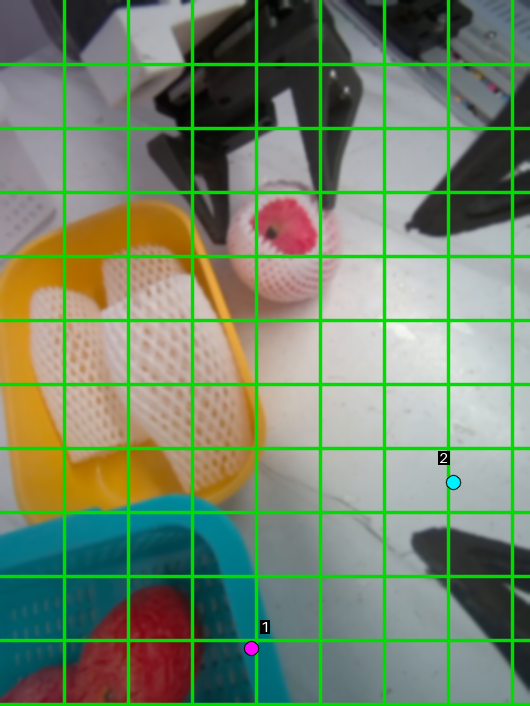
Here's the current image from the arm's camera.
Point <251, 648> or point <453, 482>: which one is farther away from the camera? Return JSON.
{"estimate": "point <453, 482>"}
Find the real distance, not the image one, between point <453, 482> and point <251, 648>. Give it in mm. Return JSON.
{"estimate_mm": 171}
